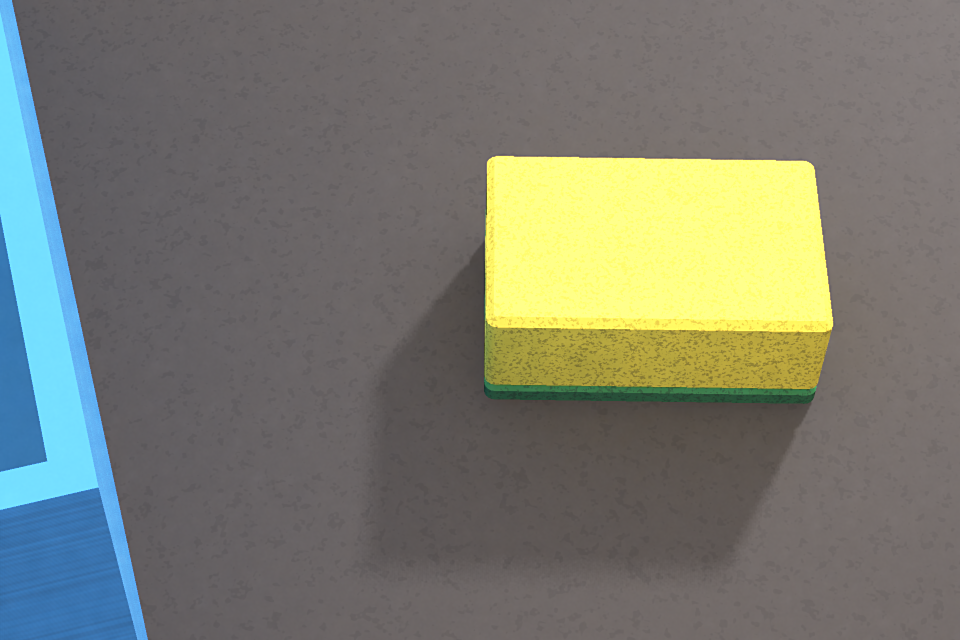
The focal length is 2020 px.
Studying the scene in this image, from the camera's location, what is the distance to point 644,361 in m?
0.529

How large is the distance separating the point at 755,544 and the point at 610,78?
16.6 centimetres

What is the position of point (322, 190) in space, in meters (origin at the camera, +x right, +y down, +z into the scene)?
(-0.046, -0.038, 0.587)

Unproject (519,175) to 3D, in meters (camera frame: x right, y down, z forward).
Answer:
(0.011, -0.039, 0.545)

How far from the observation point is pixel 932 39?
0.628m

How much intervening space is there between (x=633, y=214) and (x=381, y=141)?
97 millimetres

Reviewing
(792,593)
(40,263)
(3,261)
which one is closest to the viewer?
(40,263)

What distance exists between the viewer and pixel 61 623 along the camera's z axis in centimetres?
35.7

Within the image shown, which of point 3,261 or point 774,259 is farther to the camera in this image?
point 3,261

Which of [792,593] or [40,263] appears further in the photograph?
[792,593]

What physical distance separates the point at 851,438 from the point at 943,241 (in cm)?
7.6

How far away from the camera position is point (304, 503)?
0.524 m

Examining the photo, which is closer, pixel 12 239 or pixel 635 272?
pixel 12 239

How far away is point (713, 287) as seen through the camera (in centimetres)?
52.3

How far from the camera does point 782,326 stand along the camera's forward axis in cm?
51.8

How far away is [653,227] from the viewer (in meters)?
0.535

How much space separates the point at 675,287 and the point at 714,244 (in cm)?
1.8

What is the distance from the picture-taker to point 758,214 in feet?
1.766

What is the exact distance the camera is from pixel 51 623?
1.169 feet

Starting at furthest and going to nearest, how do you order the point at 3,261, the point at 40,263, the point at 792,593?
the point at 3,261 → the point at 792,593 → the point at 40,263

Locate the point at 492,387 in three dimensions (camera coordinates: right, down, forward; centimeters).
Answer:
(0.3, 1.8, 54.0)

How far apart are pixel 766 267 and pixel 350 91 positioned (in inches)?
5.97

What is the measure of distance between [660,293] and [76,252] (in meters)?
0.169
